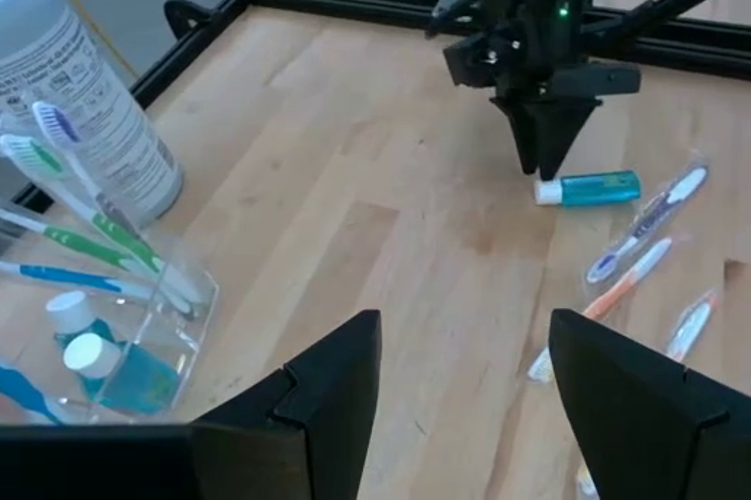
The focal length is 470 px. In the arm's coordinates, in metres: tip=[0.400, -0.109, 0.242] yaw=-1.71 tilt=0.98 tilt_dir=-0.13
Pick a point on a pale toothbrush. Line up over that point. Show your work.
Pale toothbrush: pixel (53, 119)
Where the gripper would land: (440, 491)
Error right in the image ≈ -0.236 m
Error up in the image ≈ 0.179 m
Image right, in the arm's axes = (cos(yaw), sin(yaw)) = (cos(-1.71), sin(-1.71)) = (-0.139, -0.990)
Image up, in the arm's axes = (-sin(yaw), cos(yaw)) = (0.990, -0.139)
Move = error right * image right + error up * image up = -0.236 * (-0.139, -0.990) + 0.179 * (0.990, -0.139) = (0.210, 0.209) m
Goal = tip + move = (0.400, -0.109) + (0.210, 0.209) = (0.610, 0.100) m
Distance to move = sqrt(0.210^2 + 0.209^2) = 0.296 m
Already lined up (within 0.02 m)? 0.296 >= 0.02, so no
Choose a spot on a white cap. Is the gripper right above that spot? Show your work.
White cap: pixel (90, 353)
Where the gripper would land: (440, 491)
Error right in the image ≈ -0.213 m
Error up in the image ≈ 0.062 m
Image right, in the arm's axes = (cos(yaw), sin(yaw)) = (cos(-1.71), sin(-1.71)) = (-0.139, -0.990)
Image up, in the arm's axes = (-sin(yaw), cos(yaw)) = (0.990, -0.139)
Move = error right * image right + error up * image up = -0.213 * (-0.139, -0.990) + 0.062 * (0.990, -0.139) = (0.091, 0.202) m
Goal = tip + move = (0.400, -0.109) + (0.091, 0.202) = (0.491, 0.093) m
Distance to move = sqrt(0.091^2 + 0.202^2) = 0.222 m
Lined up (within 0.02 m)? 0.222 >= 0.02, so no
